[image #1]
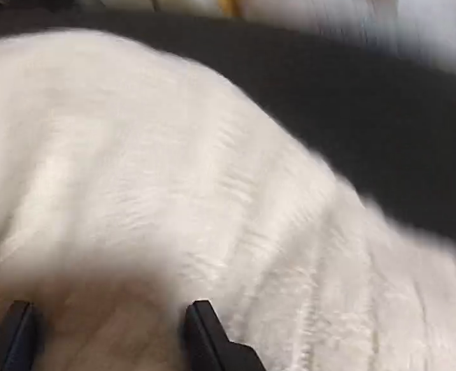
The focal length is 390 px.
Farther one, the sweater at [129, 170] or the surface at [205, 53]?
surface at [205, 53]
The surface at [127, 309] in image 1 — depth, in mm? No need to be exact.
111
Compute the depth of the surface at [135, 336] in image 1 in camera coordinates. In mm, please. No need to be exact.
107
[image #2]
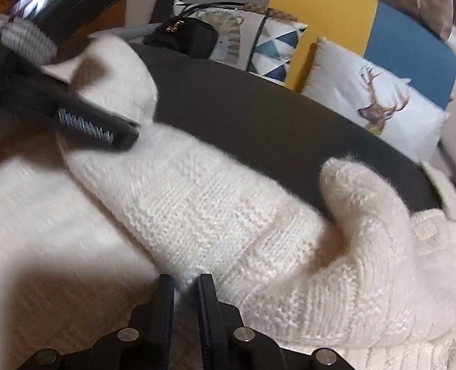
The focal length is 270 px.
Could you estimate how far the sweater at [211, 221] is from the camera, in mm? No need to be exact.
136
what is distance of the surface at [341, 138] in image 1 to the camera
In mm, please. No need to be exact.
280
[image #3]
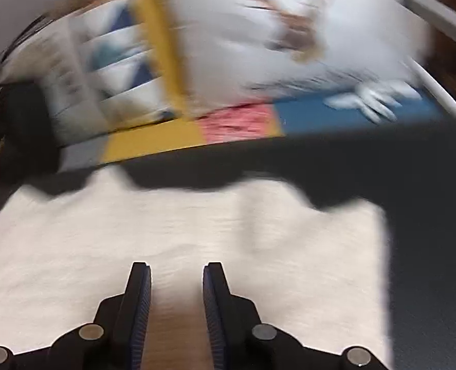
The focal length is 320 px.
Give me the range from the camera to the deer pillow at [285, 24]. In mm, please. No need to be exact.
548
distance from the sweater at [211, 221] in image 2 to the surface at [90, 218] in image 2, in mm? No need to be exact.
70
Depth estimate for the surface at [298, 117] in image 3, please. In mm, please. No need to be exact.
612
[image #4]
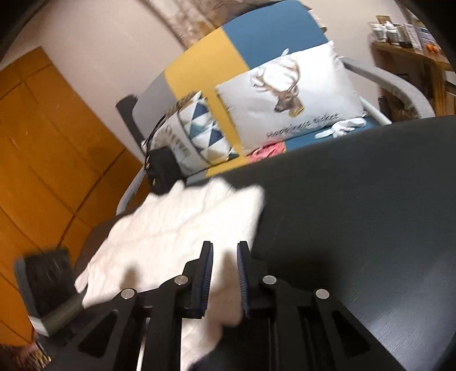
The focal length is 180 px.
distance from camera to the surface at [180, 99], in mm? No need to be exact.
746
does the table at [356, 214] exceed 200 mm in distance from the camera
No.
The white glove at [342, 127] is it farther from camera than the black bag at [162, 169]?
No.
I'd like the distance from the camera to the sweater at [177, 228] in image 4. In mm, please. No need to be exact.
261
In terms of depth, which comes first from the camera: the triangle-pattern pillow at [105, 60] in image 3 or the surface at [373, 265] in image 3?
surface at [373, 265] in image 3
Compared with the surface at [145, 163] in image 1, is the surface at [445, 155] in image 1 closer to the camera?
No.
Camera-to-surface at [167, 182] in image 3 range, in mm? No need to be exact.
280
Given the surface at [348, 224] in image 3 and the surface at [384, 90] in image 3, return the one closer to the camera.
surface at [348, 224] in image 3
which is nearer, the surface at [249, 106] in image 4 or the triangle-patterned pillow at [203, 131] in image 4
surface at [249, 106] in image 4
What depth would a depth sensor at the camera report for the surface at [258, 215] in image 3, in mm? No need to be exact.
199
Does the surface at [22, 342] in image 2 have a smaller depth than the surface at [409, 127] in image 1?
Yes.
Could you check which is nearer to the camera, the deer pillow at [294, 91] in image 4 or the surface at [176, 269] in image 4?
surface at [176, 269] in image 4
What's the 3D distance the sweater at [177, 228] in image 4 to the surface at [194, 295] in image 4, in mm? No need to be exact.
199
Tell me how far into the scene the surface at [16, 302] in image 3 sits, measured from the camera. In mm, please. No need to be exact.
186
